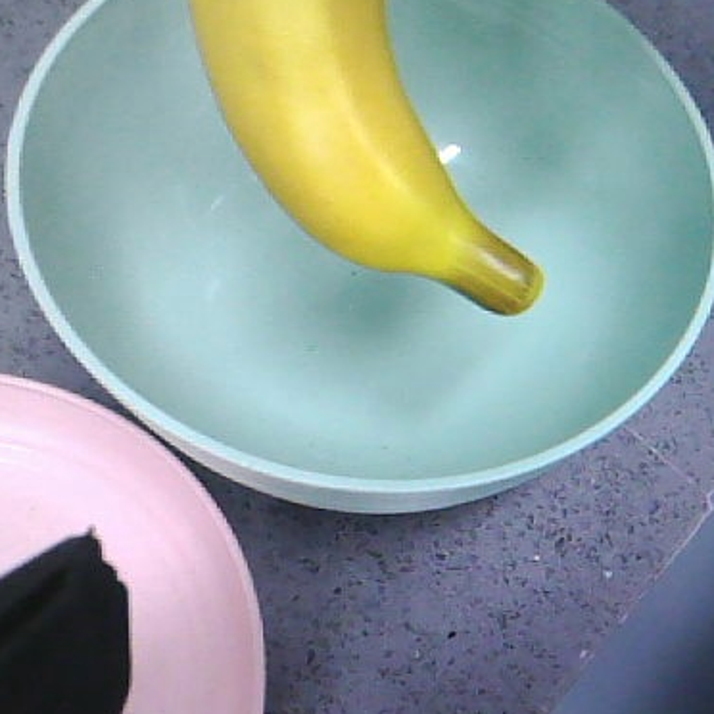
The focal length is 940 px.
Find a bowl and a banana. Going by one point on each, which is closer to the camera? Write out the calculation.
Bowl: pixel (333, 382), depth ≈ 31.9 cm
Banana: pixel (300, 60), depth ≈ 19.4 cm
Depths: 19.4 < 31.9
Closer to the camera: banana
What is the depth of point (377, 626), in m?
0.30
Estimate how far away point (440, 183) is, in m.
0.21
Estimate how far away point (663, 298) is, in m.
0.28
